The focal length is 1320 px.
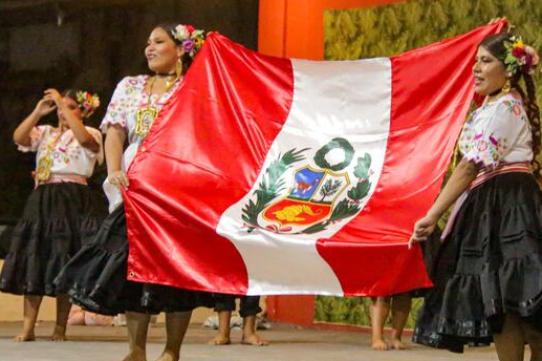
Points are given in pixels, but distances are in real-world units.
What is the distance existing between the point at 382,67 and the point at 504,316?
1743 mm

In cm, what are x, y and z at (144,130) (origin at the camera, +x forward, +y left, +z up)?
(569, 54, 21)

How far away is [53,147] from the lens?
27.0 ft

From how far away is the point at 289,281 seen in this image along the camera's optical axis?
5.23 m

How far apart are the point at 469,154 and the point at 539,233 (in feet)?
1.17

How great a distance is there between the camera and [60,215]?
8163 mm

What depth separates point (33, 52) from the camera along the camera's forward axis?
11.2 m

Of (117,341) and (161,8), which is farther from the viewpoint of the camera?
(161,8)

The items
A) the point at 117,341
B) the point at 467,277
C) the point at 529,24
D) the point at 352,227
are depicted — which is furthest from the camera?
the point at 529,24

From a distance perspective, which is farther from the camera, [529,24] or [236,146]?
[529,24]

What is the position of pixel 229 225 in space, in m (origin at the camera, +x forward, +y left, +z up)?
(5.42, 0.17, -0.18)

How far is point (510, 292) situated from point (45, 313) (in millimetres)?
7312

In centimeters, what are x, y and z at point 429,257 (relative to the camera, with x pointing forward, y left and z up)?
(810, -97, -47)

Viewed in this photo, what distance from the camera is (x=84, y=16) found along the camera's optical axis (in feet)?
37.4

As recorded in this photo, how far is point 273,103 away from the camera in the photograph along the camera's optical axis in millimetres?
5922

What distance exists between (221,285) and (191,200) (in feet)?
1.40

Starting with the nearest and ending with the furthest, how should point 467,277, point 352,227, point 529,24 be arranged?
point 467,277 → point 352,227 → point 529,24

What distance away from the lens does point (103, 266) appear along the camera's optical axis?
18.1 feet

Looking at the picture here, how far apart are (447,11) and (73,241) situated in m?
3.99

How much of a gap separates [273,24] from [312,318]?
266 centimetres

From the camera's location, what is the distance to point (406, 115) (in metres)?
5.66

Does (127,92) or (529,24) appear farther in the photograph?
(529,24)

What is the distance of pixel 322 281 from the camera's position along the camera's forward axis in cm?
515
